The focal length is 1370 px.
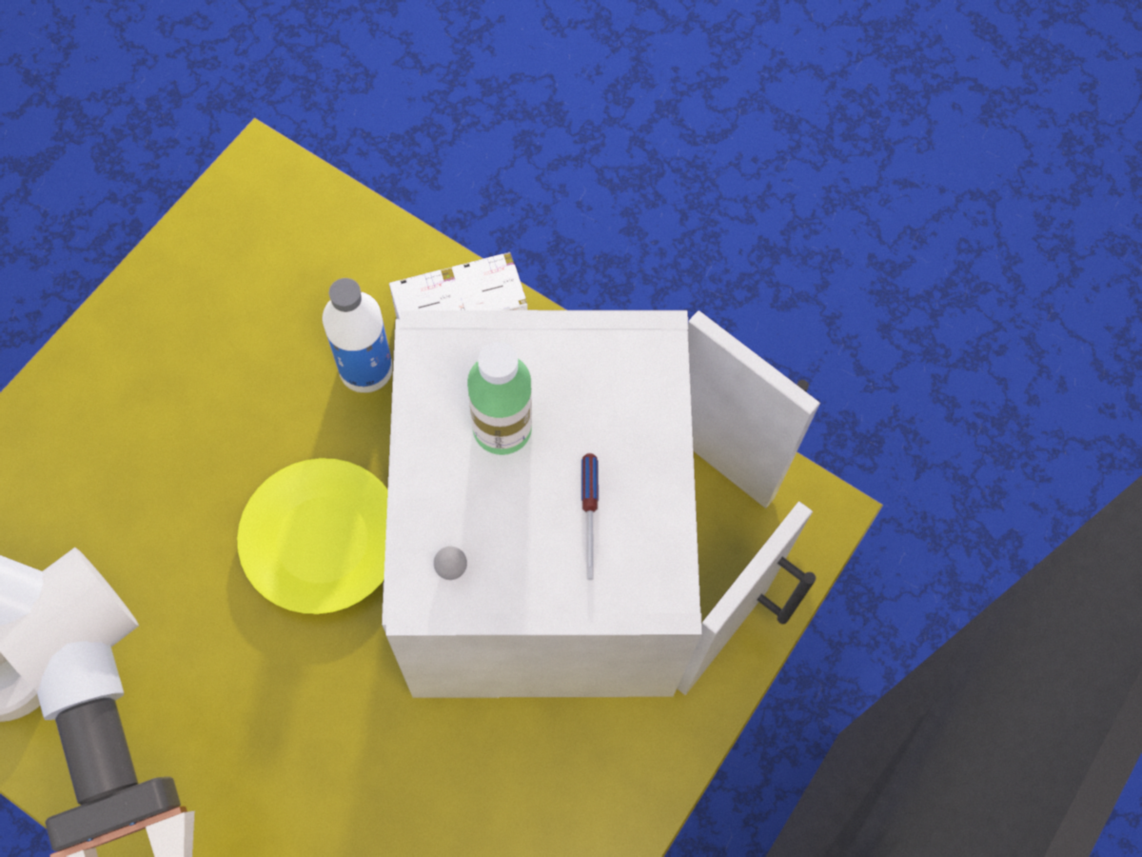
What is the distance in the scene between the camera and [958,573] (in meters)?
2.33

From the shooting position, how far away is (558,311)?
47.60 inches

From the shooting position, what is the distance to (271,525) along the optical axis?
1.39 m

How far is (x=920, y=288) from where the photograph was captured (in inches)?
100.03

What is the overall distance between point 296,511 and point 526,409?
39.8 centimetres

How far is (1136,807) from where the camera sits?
2.19 meters

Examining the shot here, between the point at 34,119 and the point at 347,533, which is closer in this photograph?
the point at 347,533

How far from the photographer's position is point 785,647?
1356 millimetres

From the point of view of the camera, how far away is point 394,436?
3.809 feet

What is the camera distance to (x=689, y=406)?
117.8cm

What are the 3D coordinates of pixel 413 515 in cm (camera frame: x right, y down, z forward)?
(-13.1, 7.2, 113.5)

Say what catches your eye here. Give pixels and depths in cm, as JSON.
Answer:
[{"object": "plate", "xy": [316, 536], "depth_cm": 138.5}, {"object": "screwdriver", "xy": [589, 505], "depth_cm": 112.7}]

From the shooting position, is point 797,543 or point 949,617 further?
point 949,617

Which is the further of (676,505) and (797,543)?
(797,543)

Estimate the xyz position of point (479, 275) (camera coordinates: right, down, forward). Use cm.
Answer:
(-9.6, -15.9, 142.4)

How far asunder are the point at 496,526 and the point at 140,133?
180.2 cm

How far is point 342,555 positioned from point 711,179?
1469 mm

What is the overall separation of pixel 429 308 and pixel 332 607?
31.8cm
